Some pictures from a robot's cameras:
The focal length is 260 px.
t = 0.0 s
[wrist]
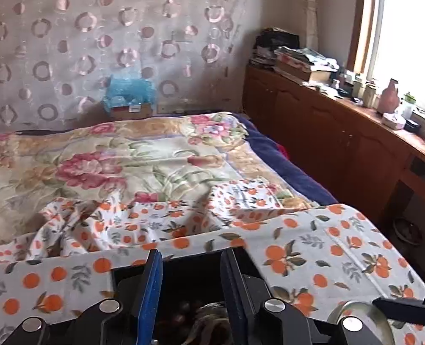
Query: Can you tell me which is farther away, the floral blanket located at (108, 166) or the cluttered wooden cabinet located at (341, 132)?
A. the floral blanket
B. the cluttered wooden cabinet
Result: B
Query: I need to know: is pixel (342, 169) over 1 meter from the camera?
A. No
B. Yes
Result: B
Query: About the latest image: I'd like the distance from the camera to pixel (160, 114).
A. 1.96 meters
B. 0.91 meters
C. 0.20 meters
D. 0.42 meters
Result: A
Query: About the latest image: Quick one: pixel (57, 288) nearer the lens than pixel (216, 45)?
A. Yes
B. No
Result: A
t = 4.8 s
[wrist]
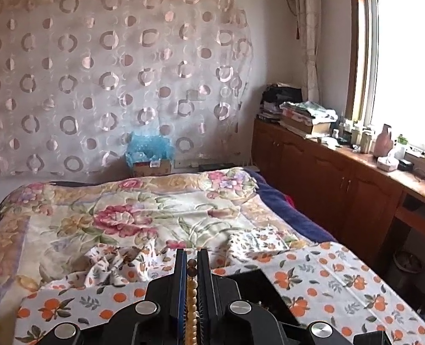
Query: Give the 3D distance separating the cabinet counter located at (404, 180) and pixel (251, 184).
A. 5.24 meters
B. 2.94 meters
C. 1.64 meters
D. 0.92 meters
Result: D
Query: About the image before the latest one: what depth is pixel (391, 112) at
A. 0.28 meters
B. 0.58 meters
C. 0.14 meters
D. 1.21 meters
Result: D
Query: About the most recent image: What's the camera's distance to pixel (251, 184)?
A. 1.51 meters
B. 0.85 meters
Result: A
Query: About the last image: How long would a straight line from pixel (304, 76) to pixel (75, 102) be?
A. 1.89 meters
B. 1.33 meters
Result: A
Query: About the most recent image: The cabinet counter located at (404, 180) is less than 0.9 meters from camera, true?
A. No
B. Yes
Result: A
